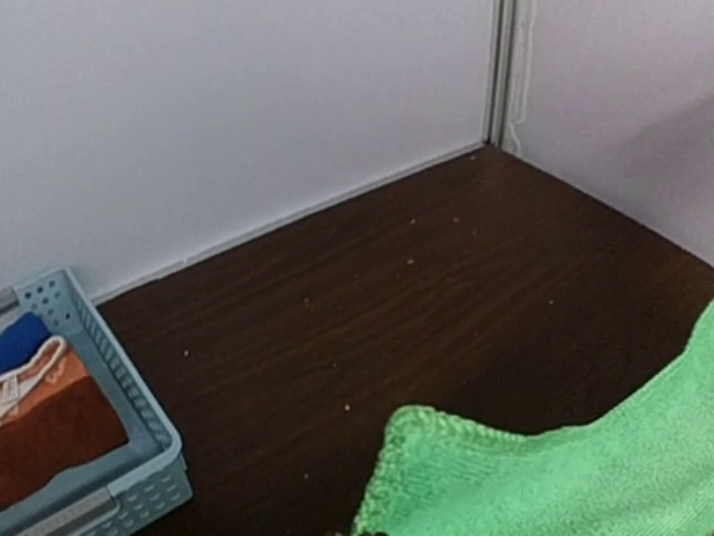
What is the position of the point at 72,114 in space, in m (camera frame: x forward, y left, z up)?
(0.504, 0.296, 0.161)

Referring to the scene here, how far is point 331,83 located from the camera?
691 millimetres

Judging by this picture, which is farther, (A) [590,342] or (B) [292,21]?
(B) [292,21]

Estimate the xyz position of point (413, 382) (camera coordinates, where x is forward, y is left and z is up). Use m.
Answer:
(0.507, -0.053, -0.107)

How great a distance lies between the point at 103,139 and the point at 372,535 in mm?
561

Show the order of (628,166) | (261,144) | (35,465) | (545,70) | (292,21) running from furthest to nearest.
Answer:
(545,70), (628,166), (261,144), (292,21), (35,465)

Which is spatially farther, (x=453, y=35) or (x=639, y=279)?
(x=453, y=35)

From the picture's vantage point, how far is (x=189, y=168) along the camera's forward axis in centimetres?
62.6

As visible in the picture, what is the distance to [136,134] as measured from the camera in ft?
1.843

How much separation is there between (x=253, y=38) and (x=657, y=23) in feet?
1.753

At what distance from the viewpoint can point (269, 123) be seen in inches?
26.13

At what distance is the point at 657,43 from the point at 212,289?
670 mm

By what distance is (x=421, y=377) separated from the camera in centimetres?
51.1

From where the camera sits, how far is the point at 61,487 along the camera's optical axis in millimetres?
403

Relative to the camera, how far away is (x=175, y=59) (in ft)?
1.796

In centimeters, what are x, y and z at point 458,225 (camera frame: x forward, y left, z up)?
(70.9, -13.3, 5.6)

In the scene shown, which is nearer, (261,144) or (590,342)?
(590,342)

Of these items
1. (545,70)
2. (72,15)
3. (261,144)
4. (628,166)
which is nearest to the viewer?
(72,15)

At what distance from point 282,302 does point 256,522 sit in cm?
26.1

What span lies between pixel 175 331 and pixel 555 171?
64.7 cm

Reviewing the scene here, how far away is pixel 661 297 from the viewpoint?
0.590 meters

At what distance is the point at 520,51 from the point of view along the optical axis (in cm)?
83.7

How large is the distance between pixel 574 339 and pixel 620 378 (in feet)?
0.217
